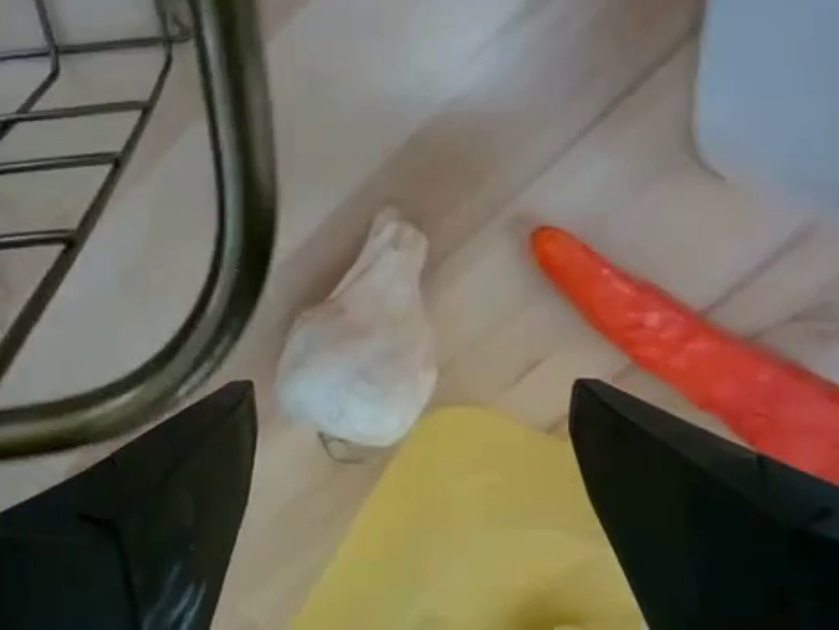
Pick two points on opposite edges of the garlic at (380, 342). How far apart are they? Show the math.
True size ≈ 4.0 cm
Edges: (327, 301), (434, 384)
Size in pixels = √((434 − 327)² + (384 − 301)²) = 135 px
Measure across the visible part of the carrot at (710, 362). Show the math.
True size ≈ 2.3 cm
Edges: (690, 399), (727, 333)
Size in pixels = √((727 − 690)² + (399 − 333)²) = 76 px
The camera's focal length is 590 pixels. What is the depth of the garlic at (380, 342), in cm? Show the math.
Distance from the camera = focal length × true size / size in pixels = 590 × 4.0 / 135 = 17.5 cm
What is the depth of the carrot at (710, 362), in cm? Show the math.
Distance from the camera = focal length × true size / size in pixels = 590 × 2.3 / 76 = 17.9 cm
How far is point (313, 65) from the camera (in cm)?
15.6
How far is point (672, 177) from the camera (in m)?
0.18
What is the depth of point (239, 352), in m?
0.19
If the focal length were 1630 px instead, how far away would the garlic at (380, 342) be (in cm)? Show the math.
Distance from the camera = focal length × true size / size in pixels = 1630 × 4.0 / 135 = 48.3 cm
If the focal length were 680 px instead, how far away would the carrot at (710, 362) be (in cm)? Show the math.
Distance from the camera = focal length × true size / size in pixels = 680 × 2.3 / 76 = 20.6 cm
